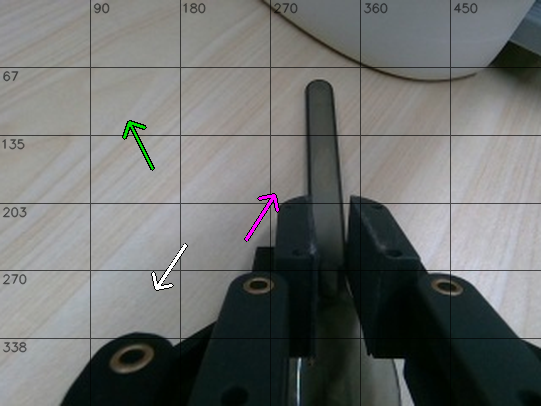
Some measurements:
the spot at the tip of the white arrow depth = 10.9 cm
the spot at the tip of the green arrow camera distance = 14.2 cm
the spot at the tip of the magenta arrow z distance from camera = 12.5 cm
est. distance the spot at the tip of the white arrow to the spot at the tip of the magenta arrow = 4.7 cm
